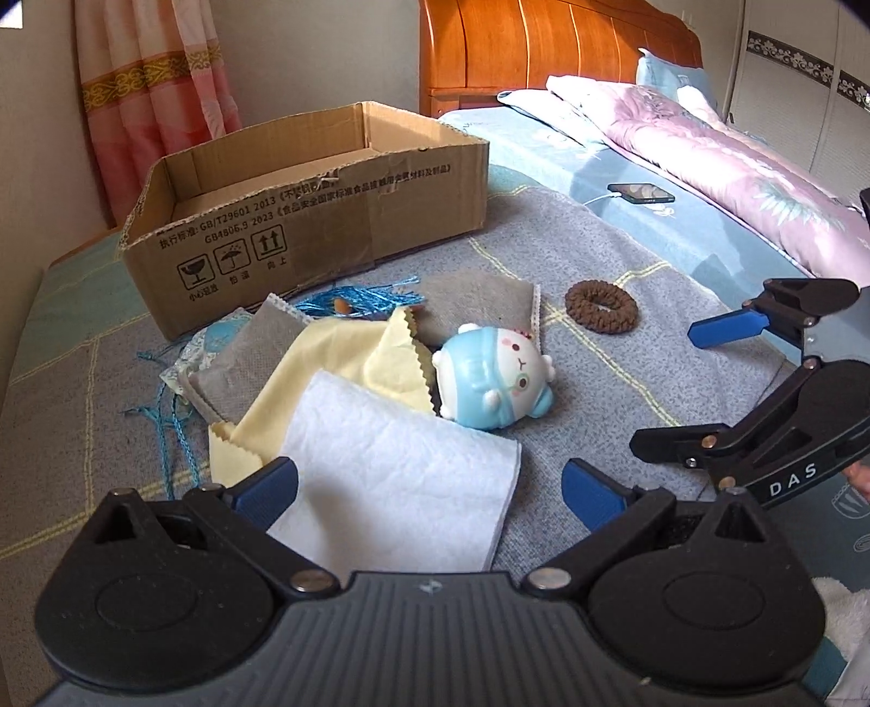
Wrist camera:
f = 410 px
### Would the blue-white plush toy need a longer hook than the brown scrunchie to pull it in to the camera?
no

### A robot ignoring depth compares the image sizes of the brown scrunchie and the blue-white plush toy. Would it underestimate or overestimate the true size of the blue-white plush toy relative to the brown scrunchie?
overestimate

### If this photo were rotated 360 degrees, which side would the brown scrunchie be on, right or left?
right

